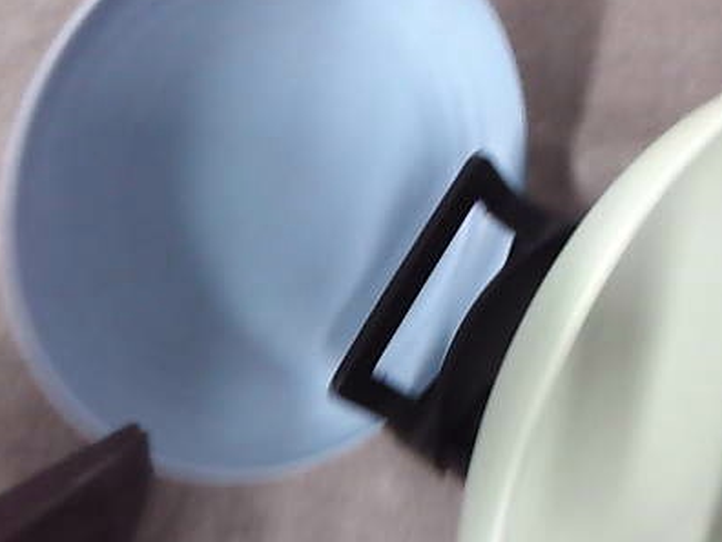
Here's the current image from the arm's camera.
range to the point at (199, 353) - 30.1 centimetres
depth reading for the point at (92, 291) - 26.7 centimetres
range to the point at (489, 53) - 30.8 centimetres
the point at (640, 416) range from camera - 21.4 centimetres
